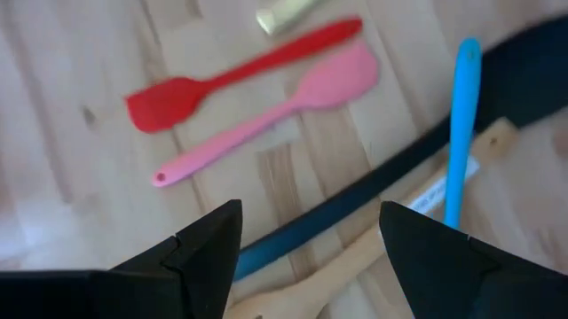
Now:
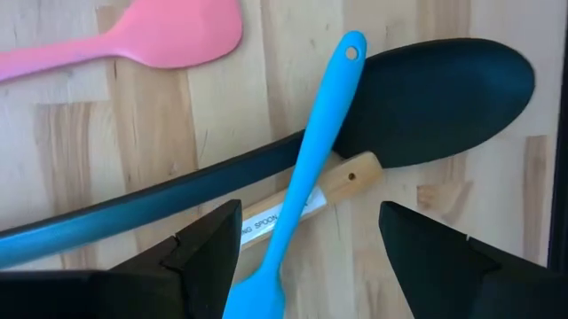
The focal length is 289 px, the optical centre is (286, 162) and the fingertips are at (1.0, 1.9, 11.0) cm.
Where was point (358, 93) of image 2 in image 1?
[479, 80]
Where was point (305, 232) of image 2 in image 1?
[467, 197]
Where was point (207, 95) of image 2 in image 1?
[364, 117]
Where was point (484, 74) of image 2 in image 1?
out of view
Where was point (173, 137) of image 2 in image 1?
[348, 152]
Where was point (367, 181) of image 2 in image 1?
[507, 141]
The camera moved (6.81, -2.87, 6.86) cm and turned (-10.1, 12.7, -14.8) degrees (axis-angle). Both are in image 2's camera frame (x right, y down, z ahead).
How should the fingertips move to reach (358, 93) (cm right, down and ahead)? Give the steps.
Same point in image 1: (479, 80)
Lens distortion: small
With the camera's turn undone = (479, 80) rotated by (10.1, -12.7, 14.8) degrees = (423, 78)
Shift in x = 423 − 358 = 65 px
Pixels from centre = 423 − 286 = 137 px
Depth = (focal length × move right − pixels from centre × move ahead) / shift = (289 × 6.81 − 137 × 6.86) / 65 = (1968.09 − 939.82) / 65 = 1028.27 / 65 = 15.8 cm
Right of the camera = (x − centre x) × depth / focal length = (358 − 286) × 15.8 / 289 = 3.9 cm
Down from the camera = (y − centre y) × depth / focal length = (93 − 162) × 15.8 / 289 = -3.8 cm
From the fingertips = (right, down, depth) − fingertips = (3.9, -3.8, 15.8) − (1.0, 1.9, 11.0) = (2.9, -5.7, 4.8) cm
Between the fingers? no
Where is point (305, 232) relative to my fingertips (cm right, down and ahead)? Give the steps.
Same point in image 1: (467, 197)
Lens distortion: small
With the camera's turn undone = (467, 197) rotated by (10.1, -12.7, 14.8) degrees = (379, 178)
Shift in x = 379 − 305 = 74 px
Pixels from centre = 379 − 286 = 93 px
Depth = (focal length × move right − pixels from centre × move ahead) / shift = (289 × 6.81 − 93 × 6.86) / 74 = (1968.09 − 637.98) / 74 = 1330.11 / 74 = 18.0 cm
Right of the camera = (x − centre x) × depth / focal length = (305 − 286) × 18.0 / 289 = 1.2 cm
Down from the camera = (y − centre y) × depth / focal length = (232 − 162) × 18.0 / 289 = 4.4 cm
From the fingertips = (right, down, depth) − fingertips = (1.2, 4.4, 18.0) − (1.0, 1.9, 11.0) = (0.2, 2.5, 7.0) cm
Between the fingers? no
